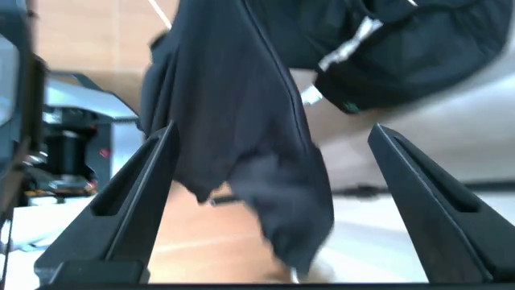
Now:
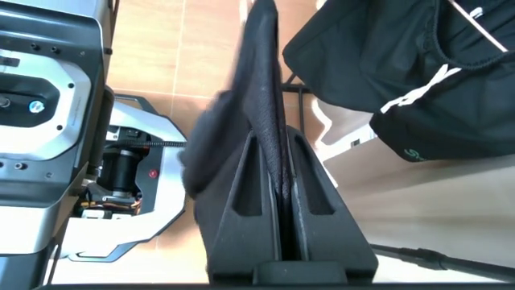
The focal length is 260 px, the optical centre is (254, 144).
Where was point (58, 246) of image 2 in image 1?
[10, 221]
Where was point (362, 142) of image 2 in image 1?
[312, 104]
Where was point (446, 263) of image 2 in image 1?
[378, 193]
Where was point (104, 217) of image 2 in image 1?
[55, 202]
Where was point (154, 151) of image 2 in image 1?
[103, 130]
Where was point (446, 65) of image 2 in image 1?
[367, 17]
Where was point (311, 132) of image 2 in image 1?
hidden
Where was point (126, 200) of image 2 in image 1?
[79, 184]
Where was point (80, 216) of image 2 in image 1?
[28, 204]
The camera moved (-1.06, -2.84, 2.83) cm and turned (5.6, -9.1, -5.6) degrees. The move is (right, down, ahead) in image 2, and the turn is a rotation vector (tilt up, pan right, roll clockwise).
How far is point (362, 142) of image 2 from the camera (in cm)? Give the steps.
Match in image 1: (312, 104)
Lens distortion: small
Without the rotation = (312, 104) rotated by (-5.6, 9.1, 5.6) degrees = (359, 136)
Shift in y = 136 − 142 = -6 px, too small to triangulate
Estimated depth ≈ 100.8 cm
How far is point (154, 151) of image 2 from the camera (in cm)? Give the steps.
Match in image 1: (103, 130)
Lens distortion: small
Without the rotation = (103, 130) rotated by (-5.6, 9.1, 5.6) degrees = (155, 144)
Shift in y = 144 − 151 = -7 px, too small to triangulate
Estimated depth ≈ 95.4 cm
